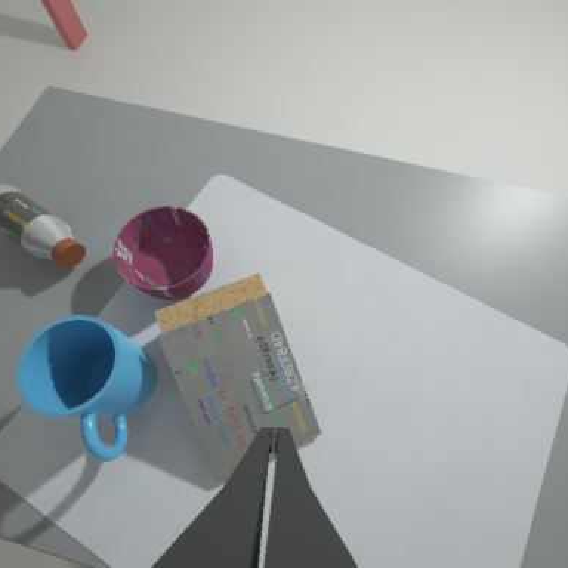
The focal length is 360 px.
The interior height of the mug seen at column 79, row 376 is 92 millimeters.
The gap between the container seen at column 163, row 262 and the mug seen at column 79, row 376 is 48 millimeters.
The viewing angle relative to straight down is 22°.
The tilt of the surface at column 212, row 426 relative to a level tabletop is 27°.
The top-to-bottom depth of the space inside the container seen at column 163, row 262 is 40 millimeters.
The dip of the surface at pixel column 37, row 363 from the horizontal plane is 90°.
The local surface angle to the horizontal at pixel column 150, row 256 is 0°.
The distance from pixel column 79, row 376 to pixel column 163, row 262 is 141 millimeters.
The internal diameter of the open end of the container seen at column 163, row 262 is 94 millimeters.
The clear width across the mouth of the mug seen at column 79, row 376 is 67 millimeters.
